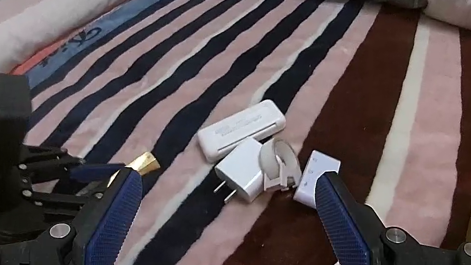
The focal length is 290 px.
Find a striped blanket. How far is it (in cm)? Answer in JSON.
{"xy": [425, 109], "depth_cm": 26.4}
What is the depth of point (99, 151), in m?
0.305
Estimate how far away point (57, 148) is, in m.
0.268
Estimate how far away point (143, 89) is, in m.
0.377
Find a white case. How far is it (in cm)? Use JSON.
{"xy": [261, 120], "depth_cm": 28.3}
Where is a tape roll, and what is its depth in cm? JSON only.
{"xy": [279, 163], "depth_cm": 22.7}
